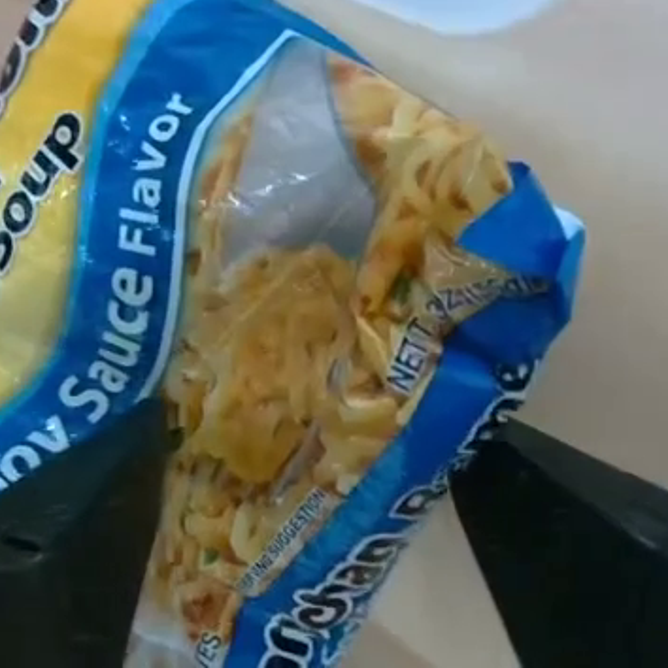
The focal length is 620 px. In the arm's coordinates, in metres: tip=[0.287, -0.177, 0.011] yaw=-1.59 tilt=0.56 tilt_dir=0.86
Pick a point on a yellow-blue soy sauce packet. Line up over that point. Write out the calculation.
Yellow-blue soy sauce packet: at (231, 310)
Where the gripper would land: (322, 428)
Offset right in the image ~ -0.007 m
Offset up in the image ~ 0.021 m
Image right, in the arm's axes = (cos(yaw), sin(yaw)) = (cos(-1.59), sin(-1.59)) = (-0.019, -1.000)
Image up, in the arm's axes = (-sin(yaw), cos(yaw)) = (1.000, -0.019)
Move = offset right * image right + offset up * image up = -0.007 * (-0.019, -1.000) + 0.021 * (1.000, -0.019) = (0.021, 0.007) m
New position = tip + move = (0.287, -0.177) + (0.021, 0.007) = (0.308, -0.170) m
Distance to move = sqrt(0.021**2 + 0.007**2) = 0.022 m
Lined up before the move (within 0.02 m)? 0.022 >= 0.02, so no
